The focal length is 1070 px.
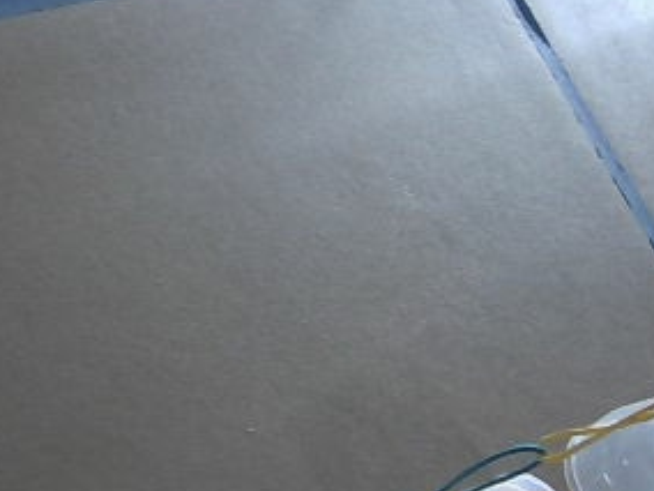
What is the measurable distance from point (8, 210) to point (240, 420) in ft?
0.310

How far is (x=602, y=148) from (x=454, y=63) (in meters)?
0.088

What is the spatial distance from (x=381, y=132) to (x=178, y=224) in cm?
11.0

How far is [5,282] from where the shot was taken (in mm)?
299

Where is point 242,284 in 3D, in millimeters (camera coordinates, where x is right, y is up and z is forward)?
(-28, -13, 350)

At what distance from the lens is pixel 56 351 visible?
300 millimetres

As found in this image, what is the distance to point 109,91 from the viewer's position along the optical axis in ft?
1.145

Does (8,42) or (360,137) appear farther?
(360,137)

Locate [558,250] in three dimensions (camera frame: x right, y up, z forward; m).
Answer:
(0.096, -0.002, 0.457)

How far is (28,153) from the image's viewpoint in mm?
321

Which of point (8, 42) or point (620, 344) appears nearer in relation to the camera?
point (8, 42)

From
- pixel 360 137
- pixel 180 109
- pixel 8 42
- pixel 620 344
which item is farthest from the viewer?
pixel 620 344

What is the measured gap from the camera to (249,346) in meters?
0.341

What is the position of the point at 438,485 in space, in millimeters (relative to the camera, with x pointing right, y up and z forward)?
(37, -81, 365)

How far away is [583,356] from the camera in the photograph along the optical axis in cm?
43.7

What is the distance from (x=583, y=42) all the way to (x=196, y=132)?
247 millimetres

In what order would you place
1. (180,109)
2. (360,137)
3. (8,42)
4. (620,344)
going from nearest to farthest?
(8,42)
(180,109)
(360,137)
(620,344)

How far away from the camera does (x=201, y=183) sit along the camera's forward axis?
14.03 inches

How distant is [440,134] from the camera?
0.441m

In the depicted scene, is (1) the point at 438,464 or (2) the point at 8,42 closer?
(2) the point at 8,42

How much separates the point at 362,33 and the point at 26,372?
0.701 feet

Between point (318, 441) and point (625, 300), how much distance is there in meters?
0.185

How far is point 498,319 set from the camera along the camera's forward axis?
0.416m
